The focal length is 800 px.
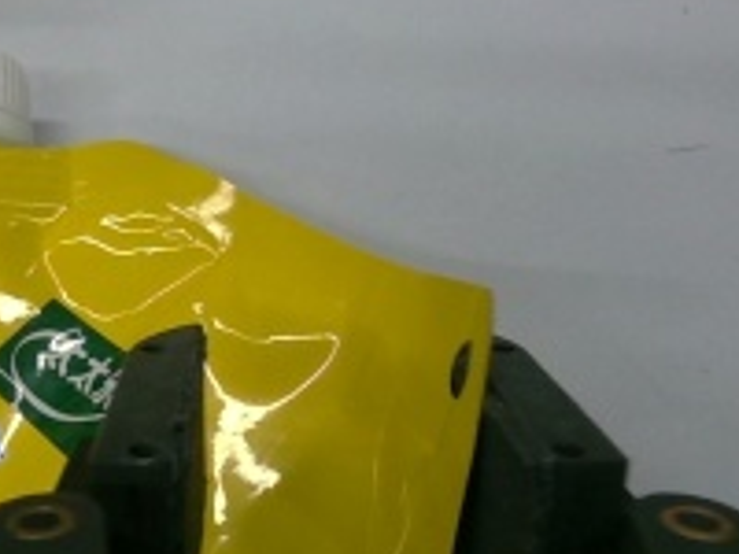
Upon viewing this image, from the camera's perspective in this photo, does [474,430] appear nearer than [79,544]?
No

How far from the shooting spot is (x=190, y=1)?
0.18 meters

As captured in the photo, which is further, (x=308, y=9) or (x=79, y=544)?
(x=308, y=9)

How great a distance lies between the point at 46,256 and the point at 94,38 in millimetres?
65

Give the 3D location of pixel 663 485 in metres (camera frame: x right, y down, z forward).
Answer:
(0.041, 0.030, 0.119)

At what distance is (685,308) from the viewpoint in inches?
5.21

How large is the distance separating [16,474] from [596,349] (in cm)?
9.3

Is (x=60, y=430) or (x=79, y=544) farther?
(x=60, y=430)

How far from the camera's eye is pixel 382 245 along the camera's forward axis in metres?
0.14

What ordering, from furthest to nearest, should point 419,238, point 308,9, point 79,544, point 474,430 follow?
1. point 308,9
2. point 419,238
3. point 474,430
4. point 79,544

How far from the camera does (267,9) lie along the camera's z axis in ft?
0.58

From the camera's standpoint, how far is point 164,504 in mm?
70

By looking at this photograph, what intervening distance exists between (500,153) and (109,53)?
8.9cm

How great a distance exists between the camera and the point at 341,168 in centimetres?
15.3

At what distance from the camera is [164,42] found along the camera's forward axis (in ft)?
0.57

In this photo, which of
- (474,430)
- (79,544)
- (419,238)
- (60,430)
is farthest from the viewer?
(419,238)

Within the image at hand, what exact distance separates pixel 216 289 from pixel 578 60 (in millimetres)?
83

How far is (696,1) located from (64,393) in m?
0.14

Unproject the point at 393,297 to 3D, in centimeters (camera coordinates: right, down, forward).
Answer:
(0.3, 0.3, 10.5)

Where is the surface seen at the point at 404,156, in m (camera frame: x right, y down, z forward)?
(0.006, -0.022, 0.153)

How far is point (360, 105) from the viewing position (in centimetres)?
16.0

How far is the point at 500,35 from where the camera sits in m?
0.17

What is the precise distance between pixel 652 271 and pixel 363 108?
0.06 metres
